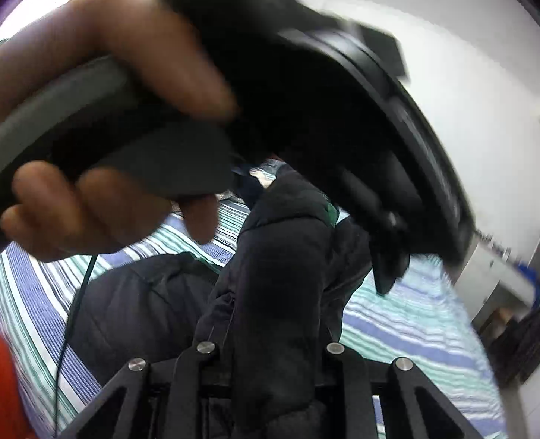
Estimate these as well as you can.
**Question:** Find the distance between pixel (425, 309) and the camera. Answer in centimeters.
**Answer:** 50.1 cm.

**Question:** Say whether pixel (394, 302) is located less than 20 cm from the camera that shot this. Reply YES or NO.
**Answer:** NO

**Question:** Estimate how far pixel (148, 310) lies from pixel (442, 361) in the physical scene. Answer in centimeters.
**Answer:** It comes to 56.0 cm.

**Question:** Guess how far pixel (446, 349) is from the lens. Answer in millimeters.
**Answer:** Estimated at 343 mm.

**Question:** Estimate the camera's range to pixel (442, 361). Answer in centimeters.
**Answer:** Maybe 31.1 cm.

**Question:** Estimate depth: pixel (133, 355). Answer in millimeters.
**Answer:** Roughly 174 mm from the viewpoint.

